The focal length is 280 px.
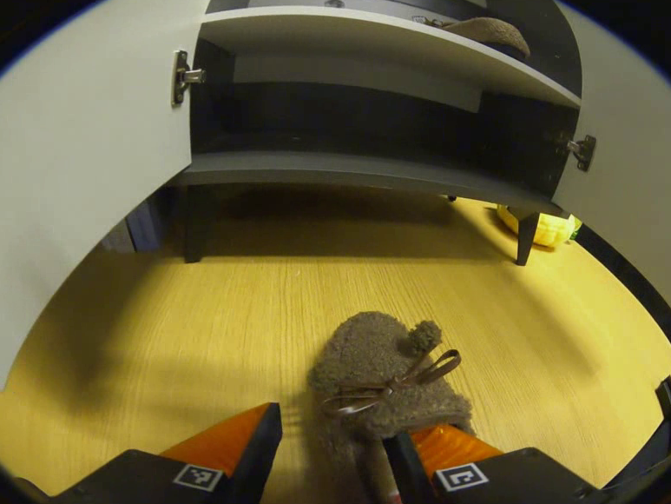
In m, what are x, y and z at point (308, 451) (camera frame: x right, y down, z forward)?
(-0.018, 0.148, 0.138)

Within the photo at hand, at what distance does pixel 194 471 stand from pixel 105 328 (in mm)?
227

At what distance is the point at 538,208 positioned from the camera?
286 mm

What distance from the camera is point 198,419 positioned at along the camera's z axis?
0.144 m

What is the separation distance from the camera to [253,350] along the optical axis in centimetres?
20.7

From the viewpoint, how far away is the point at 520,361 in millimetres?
214

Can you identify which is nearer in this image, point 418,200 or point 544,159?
point 544,159

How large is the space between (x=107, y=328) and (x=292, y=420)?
207 millimetres

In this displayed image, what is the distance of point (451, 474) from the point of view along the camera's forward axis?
0.185 feet

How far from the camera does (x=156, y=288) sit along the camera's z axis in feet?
0.831

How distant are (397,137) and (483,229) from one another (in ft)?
0.823

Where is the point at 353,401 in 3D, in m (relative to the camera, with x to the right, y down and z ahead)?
(0.010, 0.092, 0.130)

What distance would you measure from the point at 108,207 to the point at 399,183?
0.785 feet

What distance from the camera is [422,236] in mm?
401

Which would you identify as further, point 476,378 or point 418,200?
point 418,200

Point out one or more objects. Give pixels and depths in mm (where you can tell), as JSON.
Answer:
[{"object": "fuzzy brown shoe", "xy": [387, 378]}, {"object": "wooden floor", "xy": [166, 327], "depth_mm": 213}]

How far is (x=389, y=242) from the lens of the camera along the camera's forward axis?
0.374 meters
